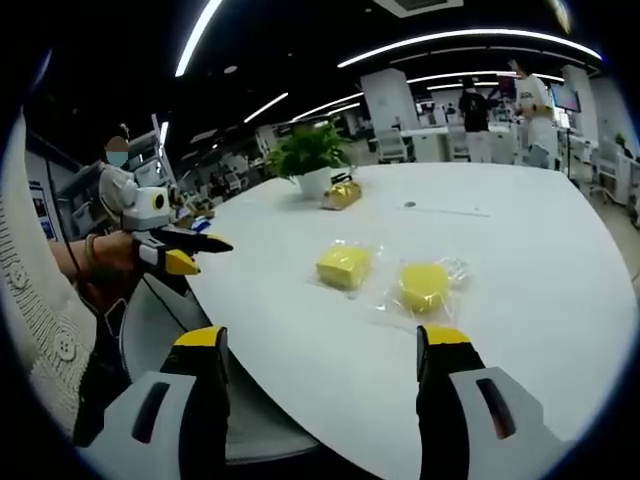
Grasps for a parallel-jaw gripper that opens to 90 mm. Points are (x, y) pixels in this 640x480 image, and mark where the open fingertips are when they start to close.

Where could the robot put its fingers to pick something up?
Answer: [[396, 293], [451, 291]]

